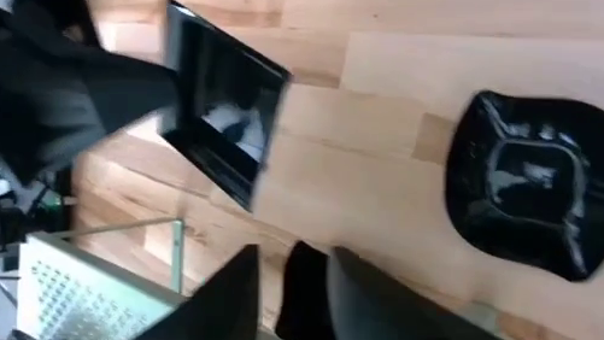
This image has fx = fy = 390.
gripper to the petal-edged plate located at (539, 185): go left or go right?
The petal-edged plate located at (539, 185)? right.
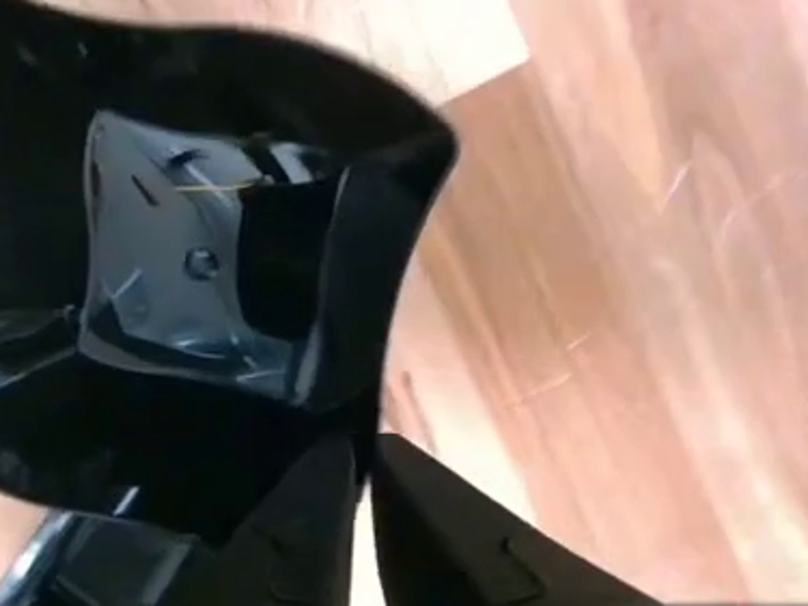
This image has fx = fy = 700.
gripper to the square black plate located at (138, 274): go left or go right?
The square black plate located at (138, 274)? left.
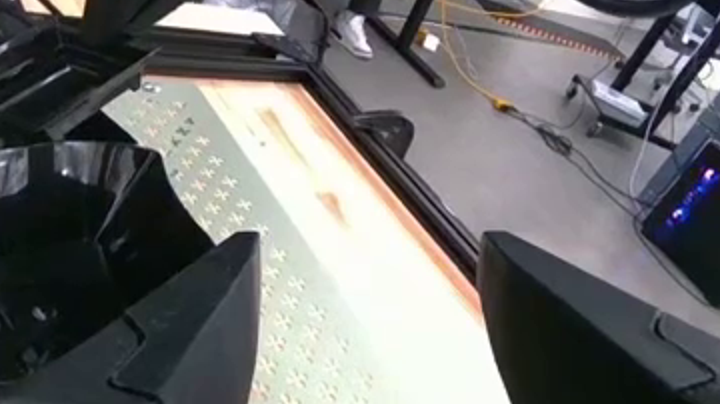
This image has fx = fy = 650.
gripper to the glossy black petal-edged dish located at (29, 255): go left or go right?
The glossy black petal-edged dish located at (29, 255)? left.
